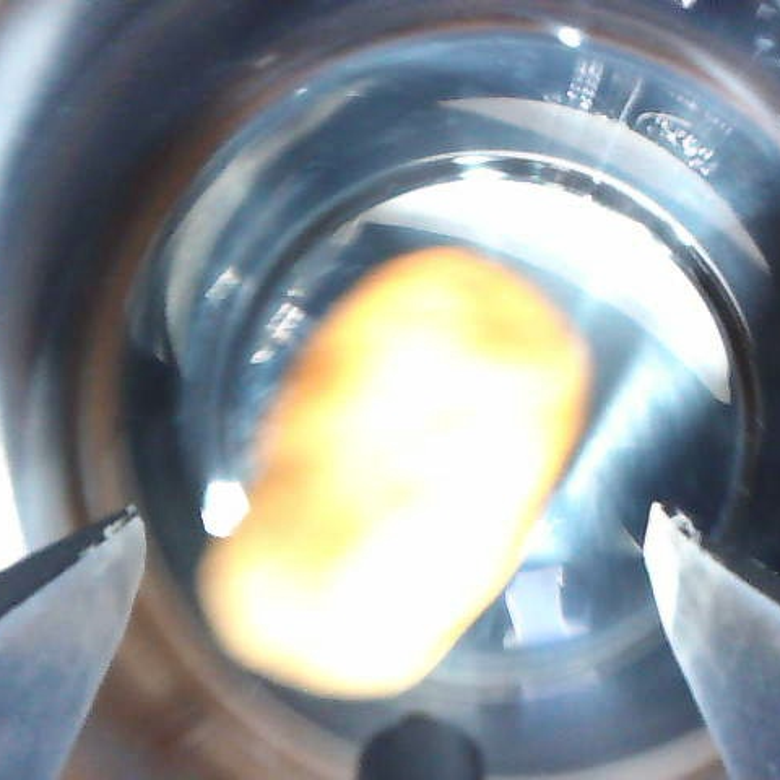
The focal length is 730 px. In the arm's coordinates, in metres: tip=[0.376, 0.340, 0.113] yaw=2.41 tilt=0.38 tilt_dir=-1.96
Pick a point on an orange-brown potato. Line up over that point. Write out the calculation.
Orange-brown potato: at (407, 463)
Going straight down, the gripper lands at: (427, 502)
Offset right in the picture ≈ -0.005 m
Offset up in the picture ≈ 0.009 m
Picture right, in the arm's axes = (cos(yaw), sin(yaw)) = (cos(2.41), sin(2.41)) = (-0.744, 0.668)
Picture up, in the arm's axes = (-sin(yaw), cos(yaw)) = (-0.668, -0.744)
Move = offset right * picture right + offset up * picture up = -0.005 * (-0.744, 0.668) + 0.009 * (-0.668, -0.744) = (-0.002, -0.010) m
New position = tip + move = (0.376, 0.340) + (-0.002, -0.010) = (0.374, 0.330) m
Length of the move = sqrt((-0.002)^2 + (-0.010)^2) = 0.010 m
Lined up to begin with (within 0.02 m)? 0.010 < 0.02, so yes
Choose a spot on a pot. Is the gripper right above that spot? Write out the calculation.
Pot: at (43, 244)
Going straight down, the gripper lands at: (427, 502)
Offset right in the picture ≈ -0.082 m
Offset up in the picture ≈ 0.055 m
Picture right, in the arm's axes = (cos(yaw), sin(yaw)) = (cos(2.41), sin(2.41)) = (-0.744, 0.668)
Picture up, in the arm's axes = (-sin(yaw), cos(yaw)) = (-0.668, -0.744)
Move = offset right * picture right + offset up * picture up = -0.082 * (-0.744, 0.668) + 0.055 * (-0.668, -0.744) = (0.024, -0.096) m
New position = tip + move = (0.376, 0.340) + (0.024, -0.096) = (0.400, 0.244) m
Length of the move = sqrt(0.024^2 + (-0.096)^2) = 0.099 m
Lined up (within 0.02 m)? 0.099 >= 0.02, so no
